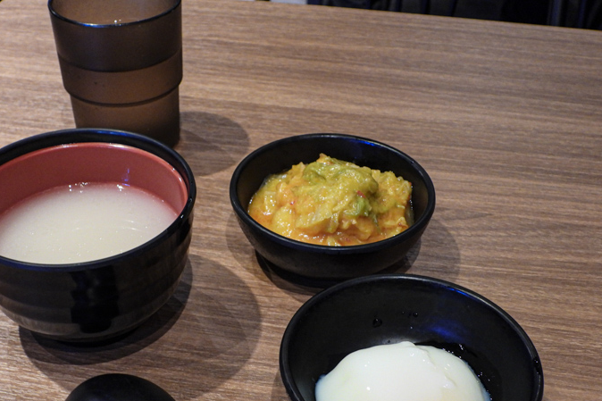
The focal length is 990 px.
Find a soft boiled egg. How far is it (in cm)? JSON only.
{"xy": [405, 398], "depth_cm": 37.5}
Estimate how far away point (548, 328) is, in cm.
44.1
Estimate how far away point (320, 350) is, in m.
0.404
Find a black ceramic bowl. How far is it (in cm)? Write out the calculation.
Pixel: (415, 324)
Endpoints: (285, 335), (540, 399)
Size in pixels = √((540 - 285)² + (399 - 335)²) = 263 px
Actual size ≈ 10.6 cm
Distance = focal length · actual size / size in pixels = 990 · 10.6 / 263 = 39.9 cm
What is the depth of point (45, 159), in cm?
43.9
